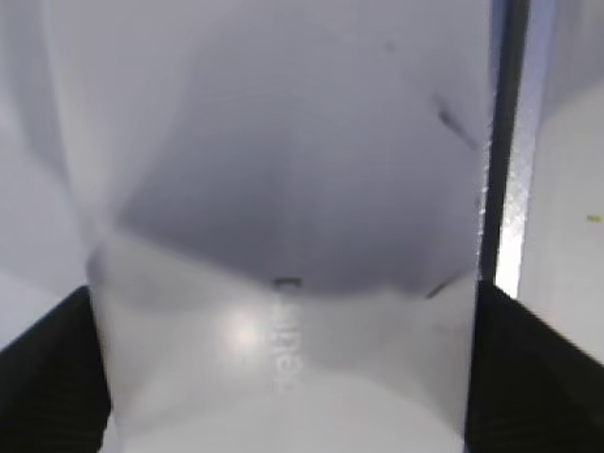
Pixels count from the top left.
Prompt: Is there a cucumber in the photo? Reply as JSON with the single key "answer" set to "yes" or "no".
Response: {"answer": "no"}

Prompt: What's the depth of the surface at (209, 75) in this frame?
Response: 88mm

Prompt: In terms of distance from the camera, by what margin does the surface at (582, 149) exceed the surface at (155, 72)?
Response: 51mm

Prompt: How far from the camera would you say the spot at (278, 229) is?
Response: 96mm

Prompt: From the camera, how far is the spot at (513, 98)?
Response: 124mm

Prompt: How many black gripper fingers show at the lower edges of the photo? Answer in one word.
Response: Two

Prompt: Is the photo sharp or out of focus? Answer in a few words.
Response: Blurry and out of focus

